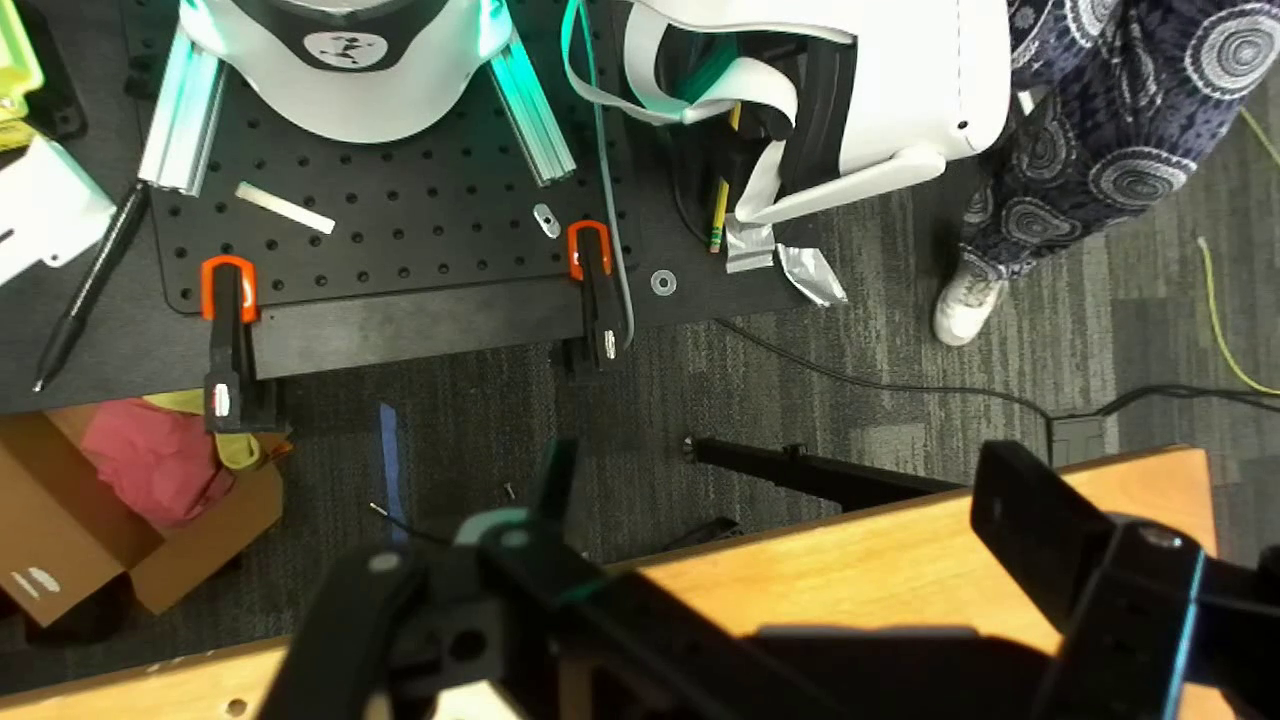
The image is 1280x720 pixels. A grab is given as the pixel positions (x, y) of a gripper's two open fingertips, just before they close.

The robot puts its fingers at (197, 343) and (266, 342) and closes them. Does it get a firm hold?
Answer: Yes

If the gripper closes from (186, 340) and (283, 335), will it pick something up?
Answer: Yes

